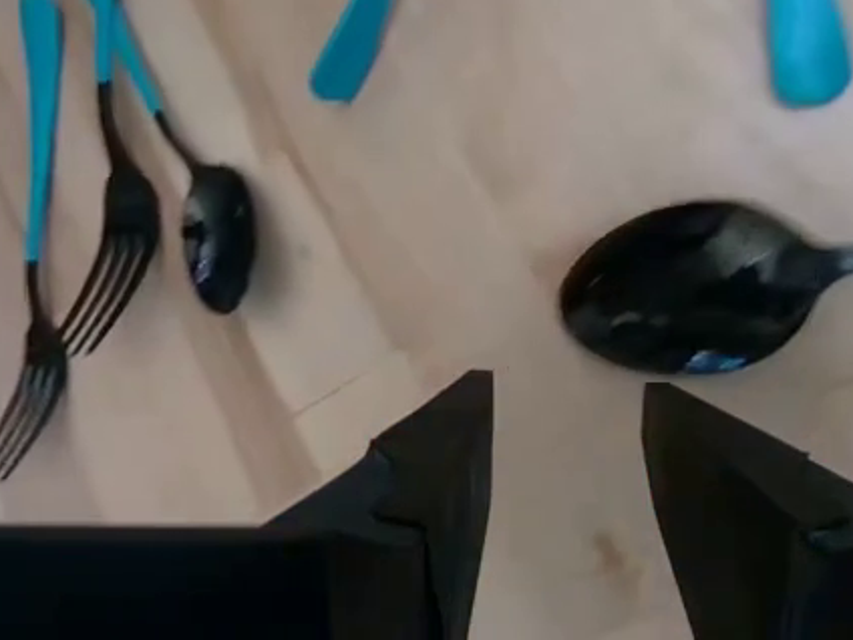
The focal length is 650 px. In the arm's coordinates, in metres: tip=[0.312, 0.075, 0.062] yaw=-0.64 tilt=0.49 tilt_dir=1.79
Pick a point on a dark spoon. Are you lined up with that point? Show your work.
Dark spoon: at (701, 288)
Going straight down, the gripper lands at: (639, 350)
Error right in the picture ≈ 0.014 m
Error up in the picture ≈ 0.016 m
Picture right, in the arm's axes = (cos(yaw), sin(yaw)) = (cos(-0.64), sin(-0.64)) = (0.802, -0.597)
Picture up, in the arm's axes = (-sin(yaw), cos(yaw)) = (0.597, 0.802)
Move = error right · picture right + error up · picture up = 0.014 · (0.802, -0.597) + 0.016 · (0.597, 0.802) = (0.021, 0.004) m
Goal = tip + move = (0.312, 0.075) + (0.021, 0.004) = (0.333, 0.079) m
Length of the move = √(0.021² + 0.004²) = 0.021 m
Lined up (within 0.02 m)? 0.021 ≥ 0.02, so no
